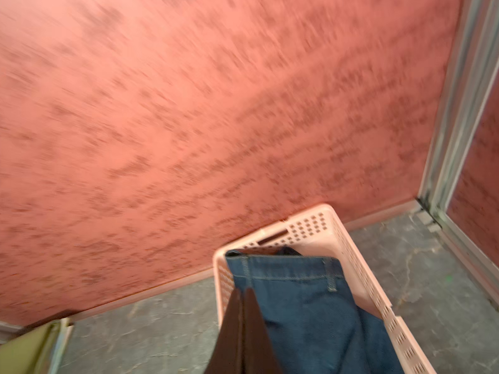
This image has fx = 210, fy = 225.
Operator: Vertically, in the gripper's view, how far is the denim at pixel (x=325, y=335) from the jaws' center line in centimetres?
Robot: Down: 26.2cm.
Operator: How far forward until the jaws are level with the denim at pixel (x=325, y=335) in centimetres?
Robot: 12.8cm.
Operator: Distance from the jaw tips to the pink perforated basket at pixel (x=313, y=231) along the approach axis in centimetres?
Robot: 27.5cm.
Operator: Identify whether the denim at pixel (x=325, y=335) is left or right of the gripper in the image.
Robot: Right.
Operator: Gripper needs to go left or right to reach the pink perforated basket at pixel (x=313, y=231)?
Robot: Right.
